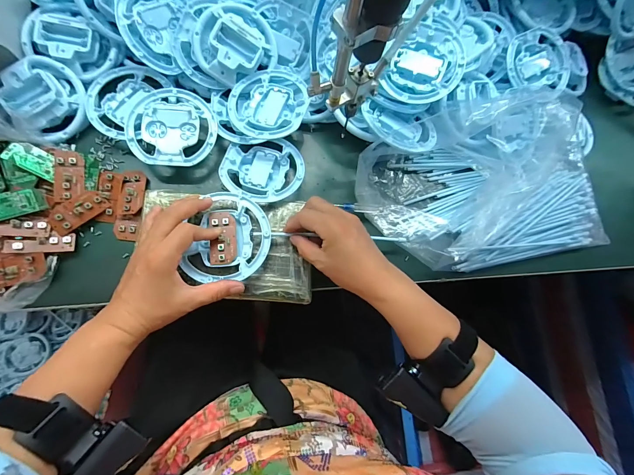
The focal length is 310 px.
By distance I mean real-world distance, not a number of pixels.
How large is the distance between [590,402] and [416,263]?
0.942 metres

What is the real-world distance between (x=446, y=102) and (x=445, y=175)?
9.7 cm

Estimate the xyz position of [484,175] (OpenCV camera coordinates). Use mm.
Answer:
(228, -85, 419)

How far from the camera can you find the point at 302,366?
1.843 ft

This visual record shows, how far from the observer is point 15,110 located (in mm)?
359

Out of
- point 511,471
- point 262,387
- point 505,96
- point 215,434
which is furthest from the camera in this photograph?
point 505,96

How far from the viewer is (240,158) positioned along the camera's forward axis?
39.7 cm

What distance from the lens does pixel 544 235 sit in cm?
42.1

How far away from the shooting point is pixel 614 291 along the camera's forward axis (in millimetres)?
835

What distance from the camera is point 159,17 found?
386mm

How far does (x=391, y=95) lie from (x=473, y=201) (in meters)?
0.178

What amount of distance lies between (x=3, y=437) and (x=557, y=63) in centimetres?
74.0

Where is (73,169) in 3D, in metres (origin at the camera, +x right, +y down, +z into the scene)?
(-0.287, -0.081, 0.363)

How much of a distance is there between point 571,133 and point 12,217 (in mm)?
727

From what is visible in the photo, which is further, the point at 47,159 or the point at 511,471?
the point at 47,159

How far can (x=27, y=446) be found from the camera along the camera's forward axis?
0.218m

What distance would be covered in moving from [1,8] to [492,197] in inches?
25.27

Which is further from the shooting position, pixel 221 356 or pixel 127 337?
pixel 221 356

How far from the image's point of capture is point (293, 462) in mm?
243

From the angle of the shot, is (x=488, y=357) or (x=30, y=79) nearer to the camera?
(x=488, y=357)

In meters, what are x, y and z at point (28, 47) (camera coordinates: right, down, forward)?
(-0.361, -0.238, 0.385)

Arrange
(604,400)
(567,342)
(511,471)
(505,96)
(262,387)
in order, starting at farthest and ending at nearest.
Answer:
1. (567,342)
2. (604,400)
3. (505,96)
4. (262,387)
5. (511,471)

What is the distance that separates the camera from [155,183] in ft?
1.290
